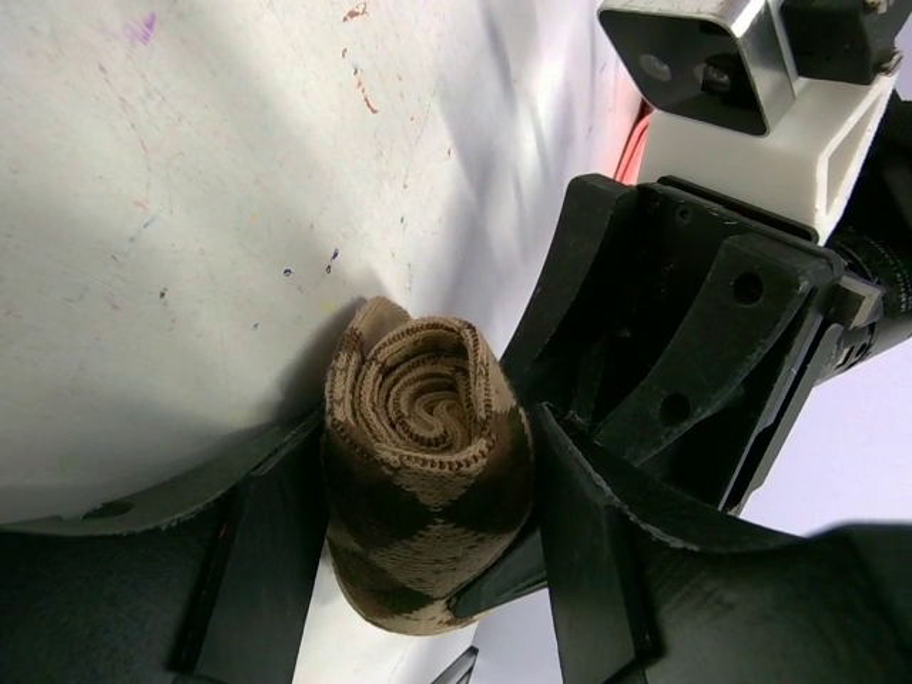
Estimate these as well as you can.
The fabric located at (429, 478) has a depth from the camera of 111 mm.
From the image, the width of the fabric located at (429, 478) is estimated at 47 mm.
